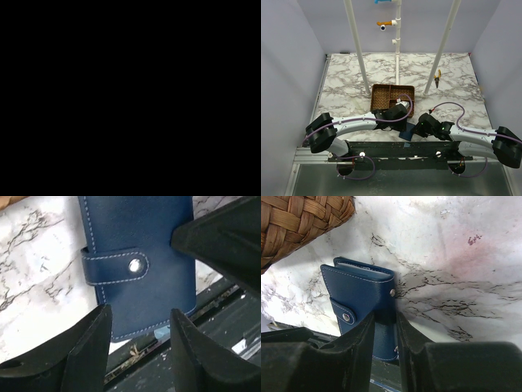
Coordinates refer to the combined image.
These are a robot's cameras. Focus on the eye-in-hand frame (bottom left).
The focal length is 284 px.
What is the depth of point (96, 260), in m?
0.169
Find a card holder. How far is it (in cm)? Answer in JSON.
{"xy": [134, 225], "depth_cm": 17.3}
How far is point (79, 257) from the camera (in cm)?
18.7
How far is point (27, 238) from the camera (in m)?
0.171
